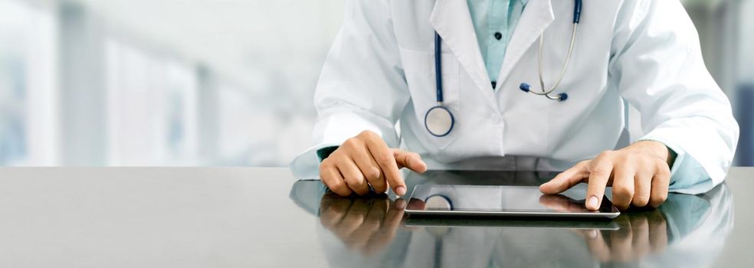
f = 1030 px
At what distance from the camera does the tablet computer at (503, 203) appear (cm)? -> The camera depth at the tablet computer at (503, 203) is 118 cm.
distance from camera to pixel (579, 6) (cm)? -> The camera is separated from pixel (579, 6) by 169 cm.
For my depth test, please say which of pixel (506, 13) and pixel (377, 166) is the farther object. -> Comparing how far pixel (506, 13) and pixel (377, 166) are from the camera, the farther is pixel (506, 13).
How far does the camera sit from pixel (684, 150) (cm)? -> The distance from the camera to pixel (684, 150) comes out to 142 cm.
